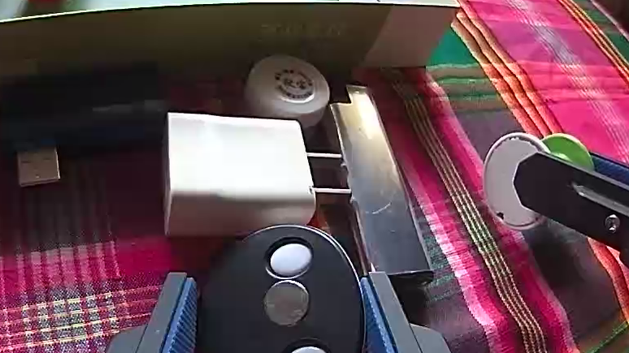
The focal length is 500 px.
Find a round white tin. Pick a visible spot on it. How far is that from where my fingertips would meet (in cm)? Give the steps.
Where the fingertips would meet: pixel (272, 288), depth: about 13.1 cm
Round white tin: pixel (288, 90), depth: about 15.7 cm
Forward = object depth - fingertip depth = 15.7 - 13.1 = 2.6 cm
Right of the fingertips: about 0.5 cm
Down from the fingertips: about -5.6 cm
Straight-line distance = sqrt(forward^2 + right^2 + down^2) = sqrt(2.6^2 + 0.5^2 + (-5.6)^2) = 6.2 cm
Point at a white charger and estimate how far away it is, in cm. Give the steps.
Position in the image: (235, 187)
Opposite edges: (164, 175), (311, 175)
Size in the image = 311 - 164 = 147 px
Real size: about 4.0 cm
Distance = focal length * real size / size in the image = 500 * 4.0 / 147 = 13.6 cm
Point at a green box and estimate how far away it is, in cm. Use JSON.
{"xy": [113, 62], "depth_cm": 14.9}
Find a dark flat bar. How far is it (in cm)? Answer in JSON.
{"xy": [377, 175], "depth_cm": 15.7}
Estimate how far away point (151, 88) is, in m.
0.149
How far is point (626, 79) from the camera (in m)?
0.277
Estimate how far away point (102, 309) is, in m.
0.120
